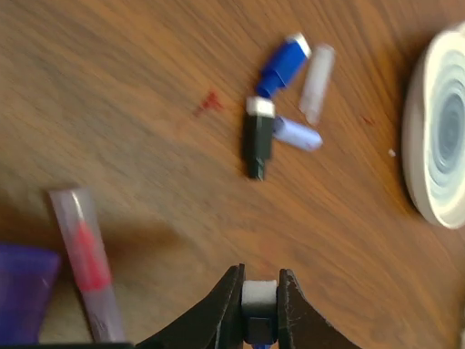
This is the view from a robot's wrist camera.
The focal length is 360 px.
How much do the fingers need to go left or right to get in line with the blue cap at (292,54) (centimeters)? Return JSON. Count right as positive. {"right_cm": 1.5}
Question for the scene: gripper goes 20 centimeters ahead in its facing direction — is the blue cap at (292,54) still beyond it? Return JSON. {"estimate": false}
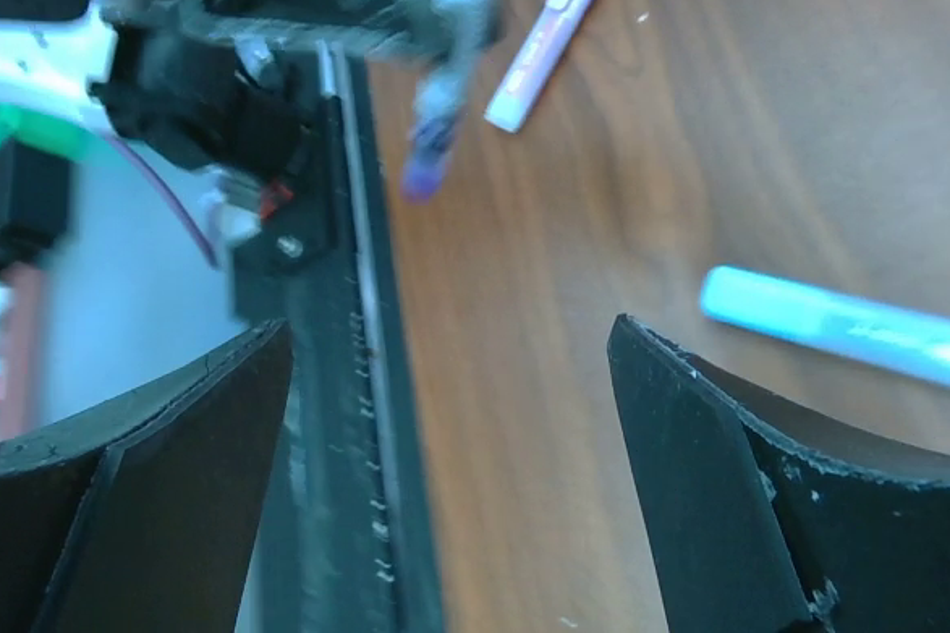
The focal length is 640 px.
How much do the fingers need to go left or right to get in line with the light-blue pen at (911,342) (centimeters)? Return JSON. Use signs: + is right. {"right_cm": 16.9}
Question for the scene: gripper goes 2 centimeters ahead in its facing direction — is the light-blue pen at (911,342) still beyond it? Return JSON. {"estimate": true}
